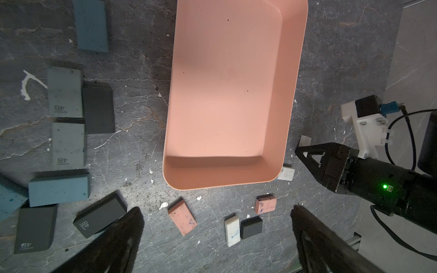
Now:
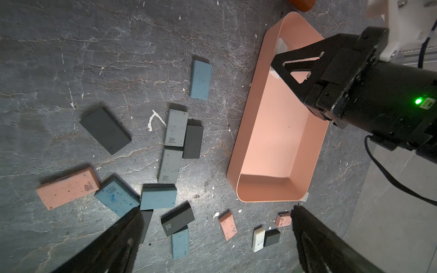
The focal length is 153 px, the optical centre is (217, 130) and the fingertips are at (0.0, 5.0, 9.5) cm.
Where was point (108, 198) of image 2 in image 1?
out of view
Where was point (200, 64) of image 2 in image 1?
[84, 1]
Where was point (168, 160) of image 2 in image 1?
[61, 137]
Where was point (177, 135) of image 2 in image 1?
[67, 102]
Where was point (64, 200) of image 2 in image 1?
out of view
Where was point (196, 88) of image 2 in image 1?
[84, 34]
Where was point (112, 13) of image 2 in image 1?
out of view
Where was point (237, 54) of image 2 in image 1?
out of view
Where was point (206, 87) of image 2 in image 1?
[101, 34]
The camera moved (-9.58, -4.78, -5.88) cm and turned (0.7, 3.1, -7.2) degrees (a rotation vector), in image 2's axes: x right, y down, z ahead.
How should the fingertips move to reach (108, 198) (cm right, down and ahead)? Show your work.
Same point in image 1: out of view, so can't triangulate
Depth by eye ≈ 17.5 cm
Right of the camera ≈ -12.5 cm
Down from the camera ≈ 7.3 cm
From the fingertips = (right, down, depth) - fingertips = (-12.5, 7.3, 17.5) - (0.0, 5.0, 9.5) = (-12.5, 2.3, 8.0) cm
Would the fingertips close on that exact spot? no
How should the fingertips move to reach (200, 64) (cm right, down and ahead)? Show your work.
Same point in image 1: (84, 1)
Lens distortion: small
With the camera's turn undone = (84, 1) rotated by (-0.7, -3.1, 7.2) degrees = (89, -18)
Parallax in x = 89 - 200 = -111 px
Pixels from centre = 89 - 217 = -128 px
Depth = (focal length × move right - pixels from centre × move ahead) / parallax = (153 × (-9.58) - (-128) × (-5.88)) / (-111) = (-1465.74 - 752.64) / (-111) = -2218.38 / (-111) = 20.0 cm
Right of the camera ≈ -2.2 cm
Down from the camera ≈ -8.1 cm
From the fingertips = (right, down, depth) - fingertips = (-2.2, -8.1, 20.0) - (0.0, 5.0, 9.5) = (-2.2, -13.1, 10.5) cm
Would the fingertips close on that exact spot? no
